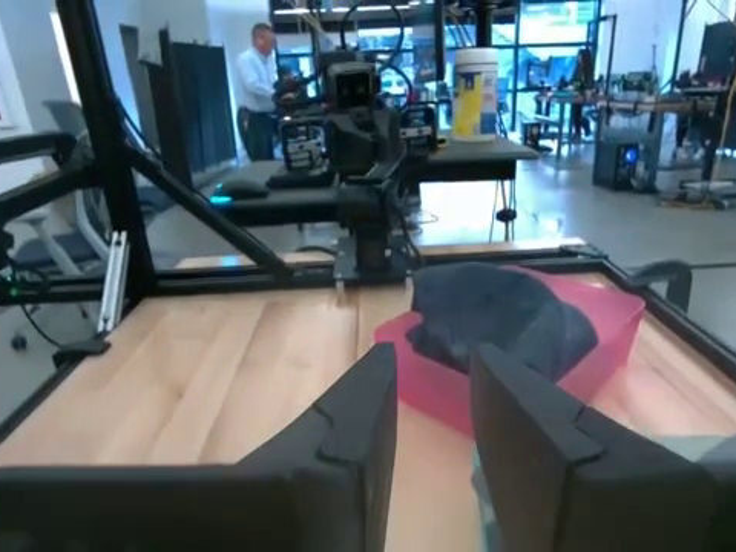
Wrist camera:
**What's the z-distance of the point at (97,428) from the camera? Reply in plain English.**
It's 49.0cm away.

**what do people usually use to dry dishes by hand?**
a dish towel

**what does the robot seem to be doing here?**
it looks like it's handling pieces of cloth around a container on a wooden table.

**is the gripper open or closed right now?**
partly open

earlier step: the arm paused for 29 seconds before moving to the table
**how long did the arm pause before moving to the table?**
29 seconds

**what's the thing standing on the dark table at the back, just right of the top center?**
it's a white and yellow cylindrical tub with a label on it.

